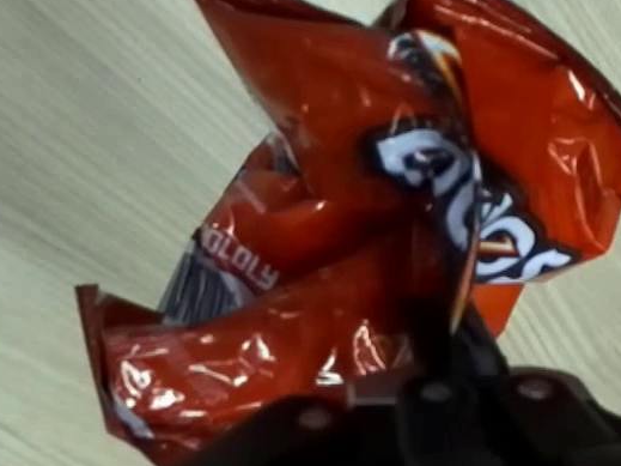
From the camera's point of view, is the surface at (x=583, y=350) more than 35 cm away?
Yes
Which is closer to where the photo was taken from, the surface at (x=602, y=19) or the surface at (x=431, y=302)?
The surface at (x=431, y=302)
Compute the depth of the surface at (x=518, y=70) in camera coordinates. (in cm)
Roughly 15.3 cm
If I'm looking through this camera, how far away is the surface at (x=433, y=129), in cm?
Roughly 14.6 cm
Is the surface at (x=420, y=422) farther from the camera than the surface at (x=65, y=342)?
No
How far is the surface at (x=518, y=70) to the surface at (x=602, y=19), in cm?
Roughly 30.6 cm
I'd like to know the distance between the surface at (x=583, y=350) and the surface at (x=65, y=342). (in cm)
Roughly 32.1 cm
